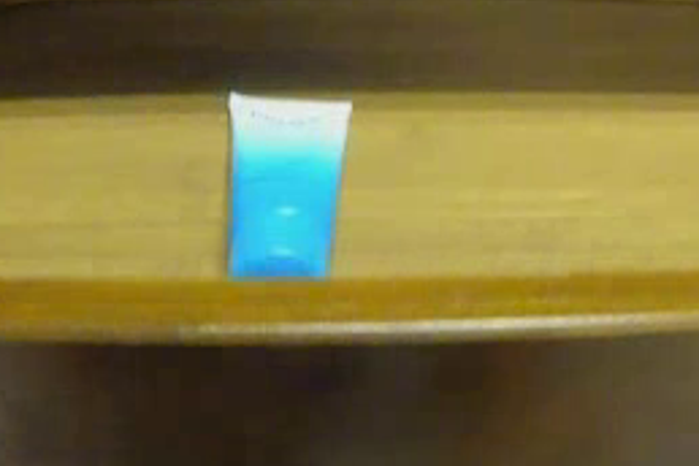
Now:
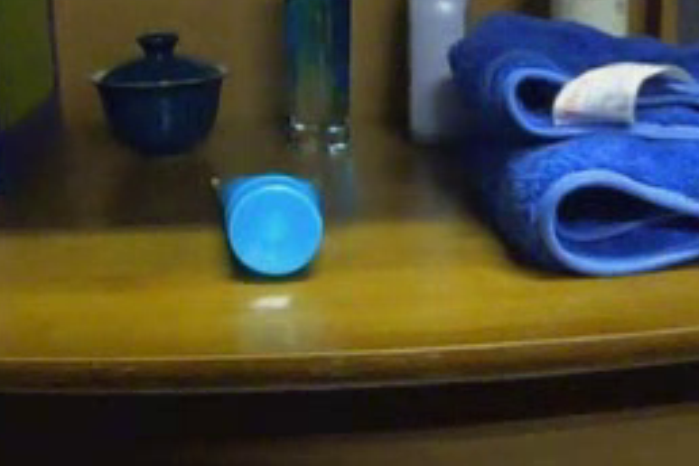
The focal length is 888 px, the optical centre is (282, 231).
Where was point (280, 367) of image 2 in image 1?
out of view
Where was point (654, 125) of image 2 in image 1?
out of view
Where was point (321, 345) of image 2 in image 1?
out of view
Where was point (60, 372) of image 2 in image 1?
out of view
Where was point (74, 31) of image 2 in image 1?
out of view
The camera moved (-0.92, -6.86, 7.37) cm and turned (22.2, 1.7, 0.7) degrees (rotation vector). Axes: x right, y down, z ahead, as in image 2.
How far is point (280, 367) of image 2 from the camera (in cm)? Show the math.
In image 1: out of view, so can't triangulate
Depth by eye ≈ 25.3 cm
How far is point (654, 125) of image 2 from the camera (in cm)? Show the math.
In image 1: out of view, so can't triangulate
Depth by eye ≈ 30.6 cm
